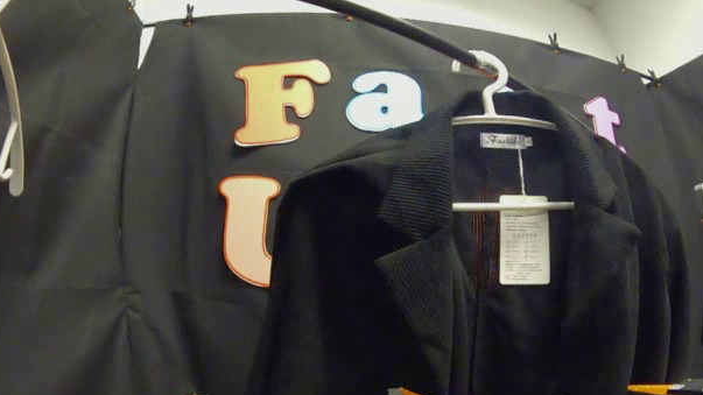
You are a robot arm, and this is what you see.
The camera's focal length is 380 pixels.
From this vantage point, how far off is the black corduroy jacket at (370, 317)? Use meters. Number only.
0.299
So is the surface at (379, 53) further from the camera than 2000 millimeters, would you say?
no
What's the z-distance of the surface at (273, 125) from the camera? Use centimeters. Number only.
96.4
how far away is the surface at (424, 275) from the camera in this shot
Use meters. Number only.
0.275
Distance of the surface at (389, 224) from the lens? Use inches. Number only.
11.8
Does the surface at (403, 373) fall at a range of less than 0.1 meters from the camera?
no
